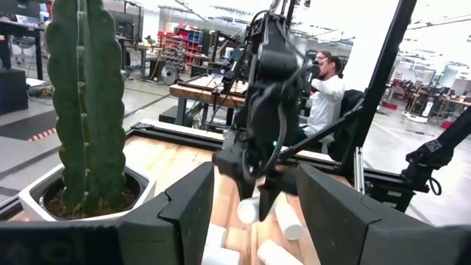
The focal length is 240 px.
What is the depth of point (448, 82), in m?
4.807
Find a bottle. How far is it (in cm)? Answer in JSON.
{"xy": [250, 210], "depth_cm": 39.8}
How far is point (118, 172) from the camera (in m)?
0.290
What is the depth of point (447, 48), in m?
4.659
